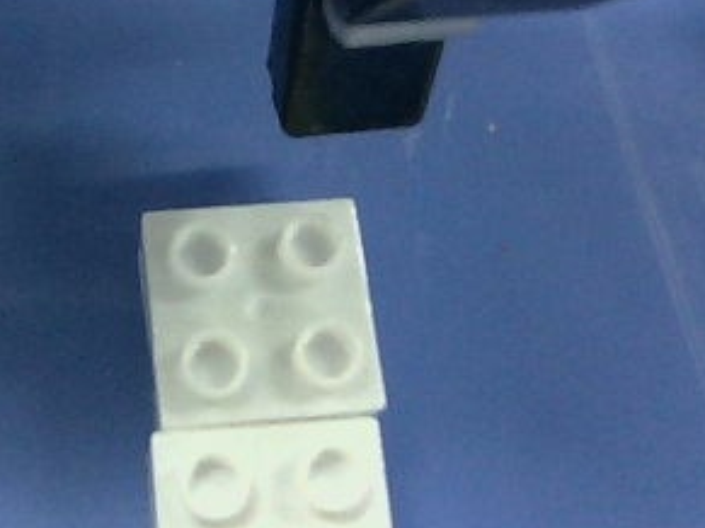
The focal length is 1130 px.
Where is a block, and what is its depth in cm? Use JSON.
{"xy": [253, 287], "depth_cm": 16.1}
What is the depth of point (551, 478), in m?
0.174
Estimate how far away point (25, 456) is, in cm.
17.1
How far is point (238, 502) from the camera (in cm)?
14.9
